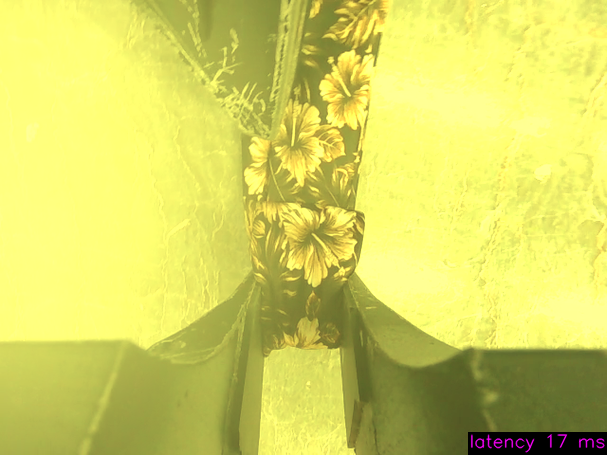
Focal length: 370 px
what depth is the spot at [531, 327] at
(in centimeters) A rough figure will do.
about 17 centimeters
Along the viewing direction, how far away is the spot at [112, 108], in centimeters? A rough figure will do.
about 14 centimeters
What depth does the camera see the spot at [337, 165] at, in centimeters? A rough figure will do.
about 14 centimeters
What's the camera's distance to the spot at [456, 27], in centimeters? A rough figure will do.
about 14 centimeters
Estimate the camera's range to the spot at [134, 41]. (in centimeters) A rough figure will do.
about 14 centimeters
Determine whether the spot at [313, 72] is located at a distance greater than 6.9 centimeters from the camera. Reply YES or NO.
YES
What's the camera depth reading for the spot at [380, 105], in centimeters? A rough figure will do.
about 14 centimeters
